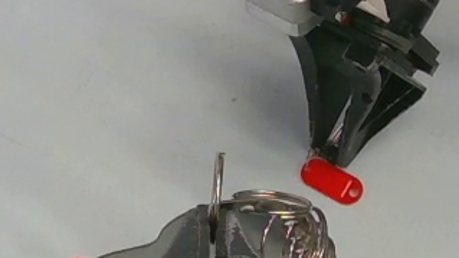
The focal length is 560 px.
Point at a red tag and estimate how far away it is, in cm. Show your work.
Position in the image: (327, 179)
Edges: (303, 165), (361, 197)
Span in the image = √((361 − 303)² + (197 − 165)²) = 66 px
Actual span ≈ 4.8 cm
Distance from the camera = focal length × actual span / span in the image = 560 × 4.8 / 66 = 40.7 cm
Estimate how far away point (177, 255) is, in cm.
11.0
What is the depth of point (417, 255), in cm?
38.2
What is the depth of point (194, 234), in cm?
12.4
